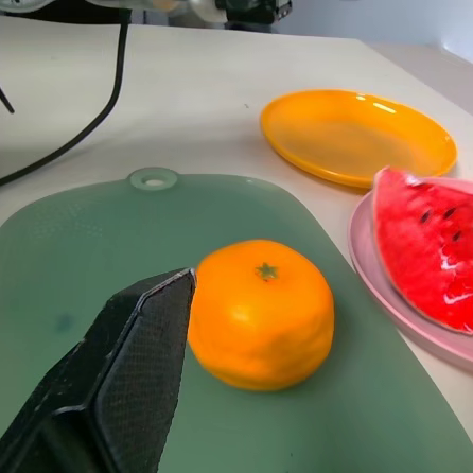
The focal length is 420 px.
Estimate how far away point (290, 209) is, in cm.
32.2
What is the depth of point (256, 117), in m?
0.448
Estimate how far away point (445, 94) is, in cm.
61.5
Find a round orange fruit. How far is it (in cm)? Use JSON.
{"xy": [263, 313], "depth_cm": 17.6}
